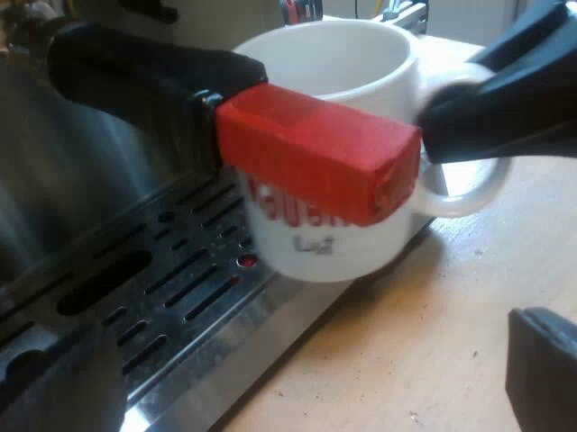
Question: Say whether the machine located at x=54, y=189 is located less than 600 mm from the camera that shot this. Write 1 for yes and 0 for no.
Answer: 1

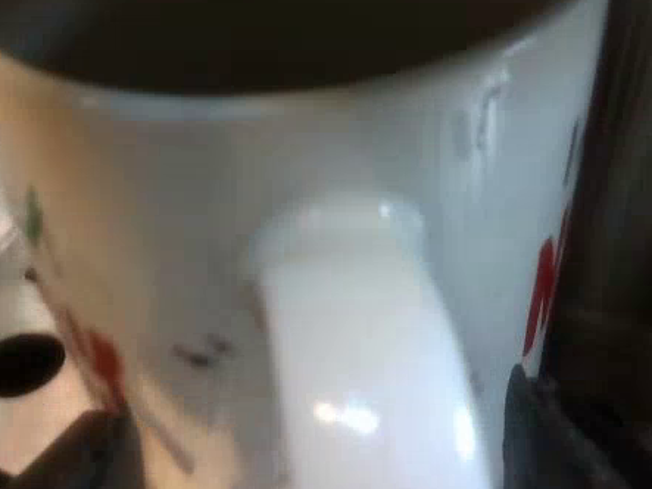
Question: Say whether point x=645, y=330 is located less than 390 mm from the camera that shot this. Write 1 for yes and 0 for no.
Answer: 1

